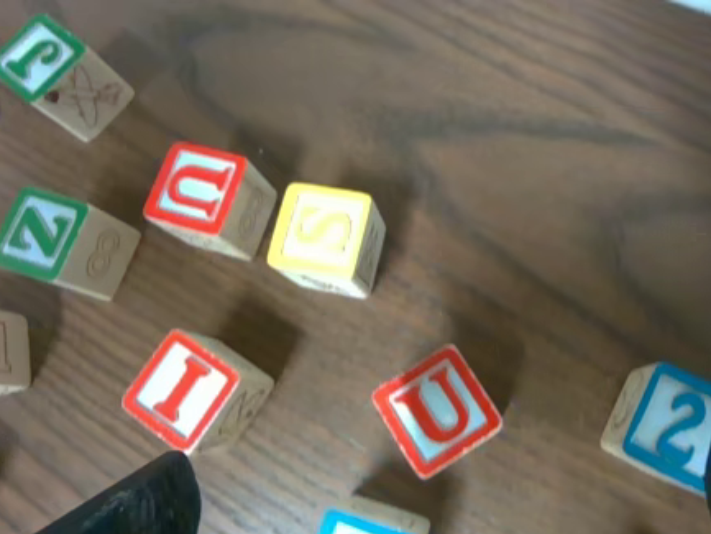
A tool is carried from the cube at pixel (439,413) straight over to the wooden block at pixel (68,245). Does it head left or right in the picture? left
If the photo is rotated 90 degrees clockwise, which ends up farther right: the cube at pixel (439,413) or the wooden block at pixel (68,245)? the wooden block
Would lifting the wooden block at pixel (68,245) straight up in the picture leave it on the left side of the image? yes
